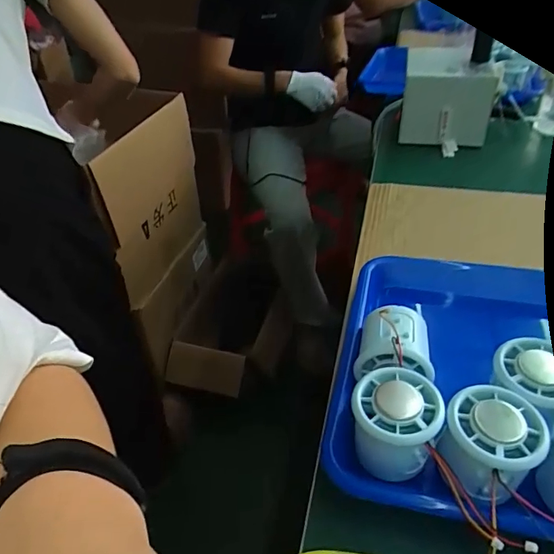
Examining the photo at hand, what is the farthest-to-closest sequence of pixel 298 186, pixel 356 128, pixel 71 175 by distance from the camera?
pixel 356 128 > pixel 298 186 > pixel 71 175

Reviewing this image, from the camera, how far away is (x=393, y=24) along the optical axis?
63.46 inches

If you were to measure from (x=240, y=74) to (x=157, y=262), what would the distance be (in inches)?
18.90

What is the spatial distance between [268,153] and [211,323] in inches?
21.93

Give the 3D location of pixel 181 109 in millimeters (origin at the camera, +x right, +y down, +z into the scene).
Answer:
(-205, -361, 997)

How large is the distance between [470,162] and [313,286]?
2.174 feet

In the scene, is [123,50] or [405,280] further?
[123,50]

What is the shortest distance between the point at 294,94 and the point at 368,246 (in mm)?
636

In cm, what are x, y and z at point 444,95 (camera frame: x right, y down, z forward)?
(23.4, -25.4, 64.9)

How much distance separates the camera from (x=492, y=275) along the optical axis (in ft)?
1.435

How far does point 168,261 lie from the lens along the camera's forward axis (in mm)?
1099

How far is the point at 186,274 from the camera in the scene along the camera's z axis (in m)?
1.188

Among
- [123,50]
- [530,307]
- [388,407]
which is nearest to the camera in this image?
[388,407]

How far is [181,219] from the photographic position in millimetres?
1123

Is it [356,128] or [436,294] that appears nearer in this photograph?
[436,294]

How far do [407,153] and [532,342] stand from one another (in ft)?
1.495

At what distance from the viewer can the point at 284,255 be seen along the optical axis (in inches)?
50.94

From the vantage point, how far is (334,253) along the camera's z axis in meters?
1.278

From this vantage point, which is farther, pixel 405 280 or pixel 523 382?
pixel 405 280

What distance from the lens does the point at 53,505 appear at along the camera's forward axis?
167mm

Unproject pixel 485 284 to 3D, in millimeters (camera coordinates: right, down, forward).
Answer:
(197, 7, 439)

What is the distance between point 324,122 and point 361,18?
0.472 meters

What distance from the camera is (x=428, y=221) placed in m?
0.572
